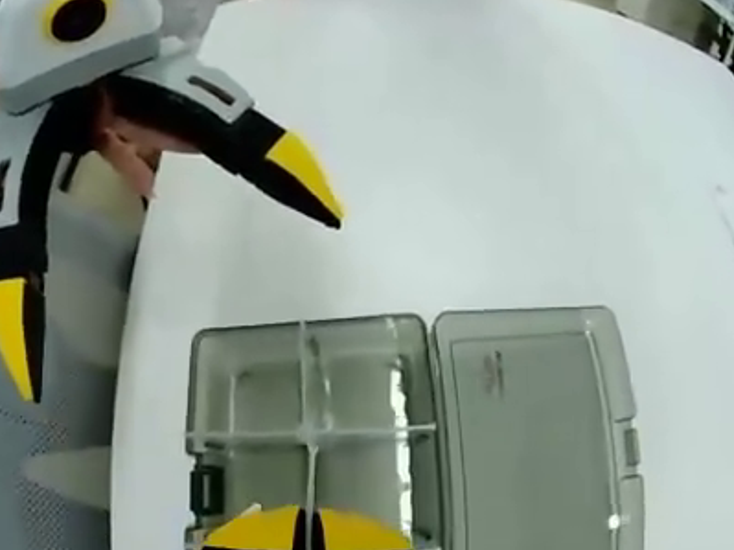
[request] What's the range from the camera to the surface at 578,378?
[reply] It's about 18.4 centimeters away.
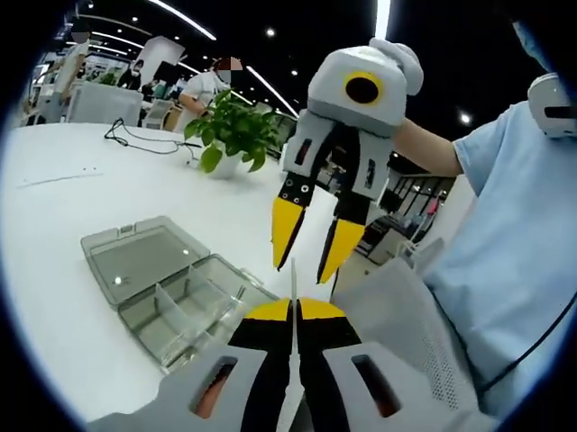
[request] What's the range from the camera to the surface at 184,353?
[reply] It's about 13.1 centimeters away.
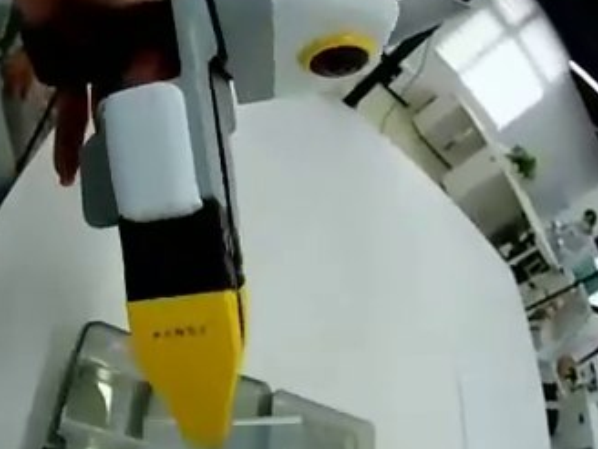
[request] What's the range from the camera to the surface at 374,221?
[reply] It's about 53.7 centimeters away.
